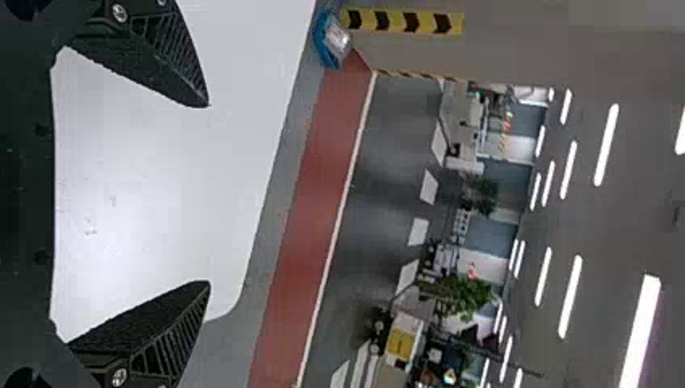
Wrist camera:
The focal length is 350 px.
Quick one: depth of the point at (244, 367) (m)?

2.23 metres

Quick one: depth of the point at (244, 170) (m)?

0.53 metres

Quick one: depth of the point at (99, 178) (m)?

0.33 metres

Quick one: depth of the point at (564, 78) (m)?

2.30 metres

Quick one: depth of the point at (243, 201) (m)?

0.54 metres

Quick one: depth of the point at (437, 298) (m)?

8.32 metres

distance from camera to the point at (666, 230) (m)?

3.20 metres

Now find how far the point at (243, 201) is from the point at (666, 230). Report lengths in m.

4.10 metres

